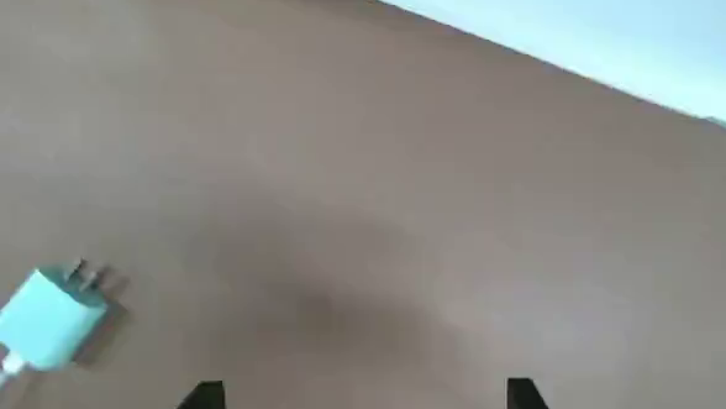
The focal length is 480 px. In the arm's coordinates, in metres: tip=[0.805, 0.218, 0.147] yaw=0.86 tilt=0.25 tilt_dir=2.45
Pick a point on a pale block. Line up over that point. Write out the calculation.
Pale block: at (51, 319)
Going straight down, the gripper lands at: (385, 335)
Error right in the image ≈ -0.193 m
Error up in the image ≈ 0.012 m
Image right, in the arm's axes = (cos(yaw), sin(yaw)) = (cos(0.86), sin(0.86)) = (0.652, 0.758)
Image up, in the arm's axes = (-sin(yaw), cos(yaw)) = (-0.758, 0.652)
Move = error right × image right + error up × image up = -0.193 × (0.652, 0.758) + 0.012 × (-0.758, 0.652) = (-0.135, -0.138) m
New position = tip + move = (0.805, 0.218) + (-0.135, -0.138) = (0.670, 0.080) m
Length of the move = √((-0.135)² + (-0.138)²) = 0.193 m
Lined up before moving (within 0.02 m)? 0.193 ≥ 0.02, so no
